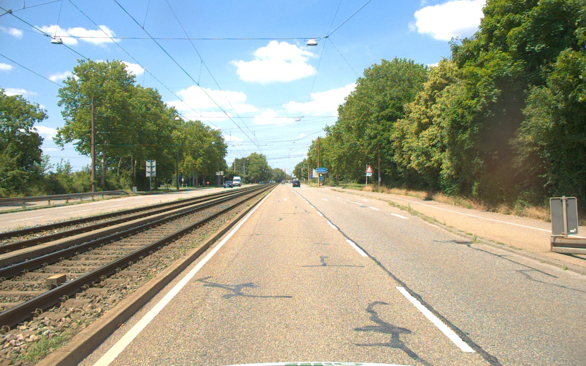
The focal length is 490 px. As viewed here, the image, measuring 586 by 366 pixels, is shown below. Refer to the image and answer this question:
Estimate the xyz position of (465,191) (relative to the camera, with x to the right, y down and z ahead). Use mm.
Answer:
(10469, 688, 30670)

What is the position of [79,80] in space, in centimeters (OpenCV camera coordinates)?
(-2883, -1245, 6501)

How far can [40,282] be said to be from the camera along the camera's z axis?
798cm

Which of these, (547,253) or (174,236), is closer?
(547,253)

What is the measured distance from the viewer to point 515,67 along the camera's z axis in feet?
64.3

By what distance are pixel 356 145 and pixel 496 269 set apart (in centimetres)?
6337

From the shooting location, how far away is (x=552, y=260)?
32.4ft

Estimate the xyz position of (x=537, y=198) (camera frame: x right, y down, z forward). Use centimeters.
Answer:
(974, 70, 2000)

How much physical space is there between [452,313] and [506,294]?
60.9 inches

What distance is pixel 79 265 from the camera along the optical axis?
956cm

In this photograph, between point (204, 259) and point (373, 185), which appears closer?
point (204, 259)

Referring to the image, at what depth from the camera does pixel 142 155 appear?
2816 inches

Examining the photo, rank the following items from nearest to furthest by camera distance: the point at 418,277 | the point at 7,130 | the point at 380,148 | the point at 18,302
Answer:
the point at 18,302 < the point at 418,277 < the point at 7,130 < the point at 380,148

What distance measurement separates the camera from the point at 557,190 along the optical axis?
1777 cm

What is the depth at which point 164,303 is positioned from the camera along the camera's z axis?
648cm

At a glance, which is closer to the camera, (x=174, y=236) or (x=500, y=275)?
(x=500, y=275)

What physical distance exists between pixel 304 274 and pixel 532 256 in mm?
5272

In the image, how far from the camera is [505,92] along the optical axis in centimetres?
2105

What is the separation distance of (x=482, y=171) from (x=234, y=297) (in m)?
21.5

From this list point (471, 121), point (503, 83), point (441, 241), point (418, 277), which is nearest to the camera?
point (418, 277)

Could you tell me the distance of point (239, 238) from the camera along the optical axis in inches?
546

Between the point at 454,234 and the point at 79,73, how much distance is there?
202 feet

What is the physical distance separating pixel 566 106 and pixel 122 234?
45.0 ft
